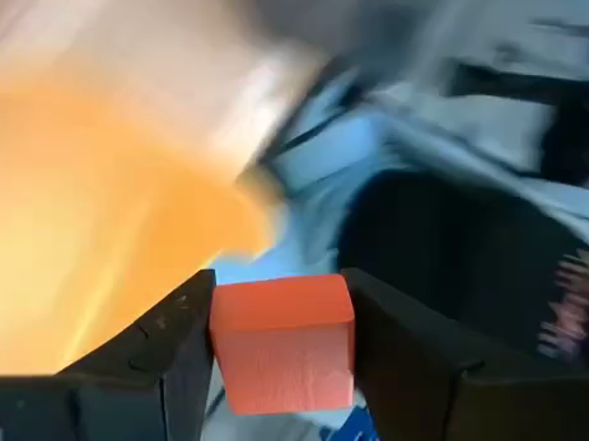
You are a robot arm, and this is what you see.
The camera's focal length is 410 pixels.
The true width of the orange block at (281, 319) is 2.8 centimetres.
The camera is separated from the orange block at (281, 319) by 8.3 centimetres.
